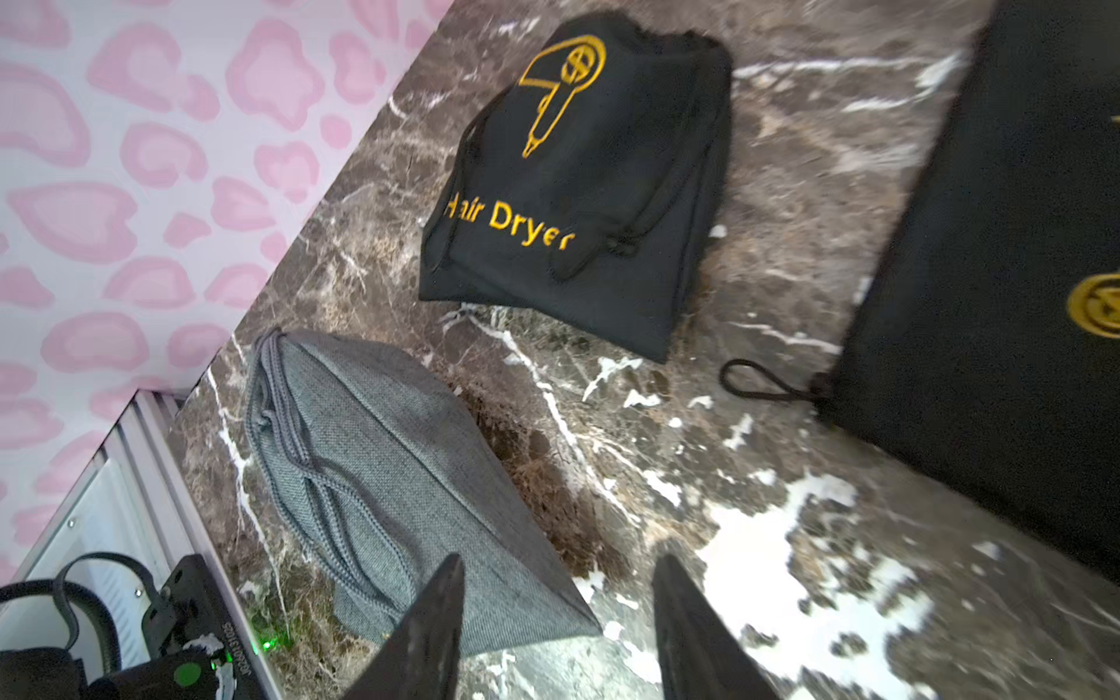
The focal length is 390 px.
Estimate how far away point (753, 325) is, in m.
0.227
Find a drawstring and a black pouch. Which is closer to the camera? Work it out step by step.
Drawstring: at (818, 392), depth ≈ 19.6 cm
Black pouch: at (569, 224), depth ≈ 22.2 cm
Compare the depths: 19.6 < 22.2
Answer: drawstring
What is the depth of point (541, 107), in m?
0.215
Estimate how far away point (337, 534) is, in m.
0.173
